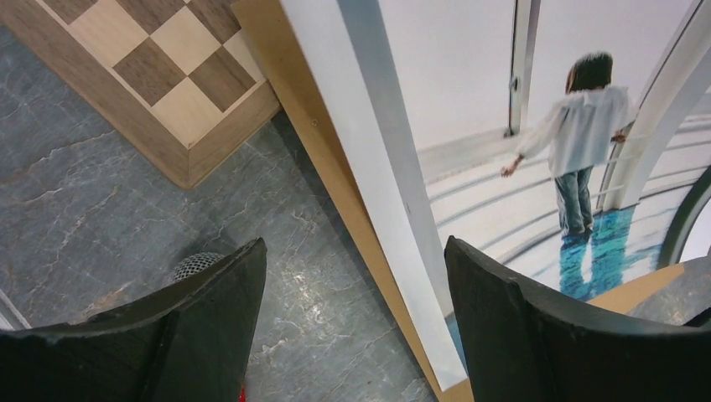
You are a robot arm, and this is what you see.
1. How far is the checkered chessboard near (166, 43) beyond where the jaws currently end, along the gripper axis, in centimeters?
13.9 cm along the approach axis.
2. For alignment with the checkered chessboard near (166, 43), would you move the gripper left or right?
Left, I think.
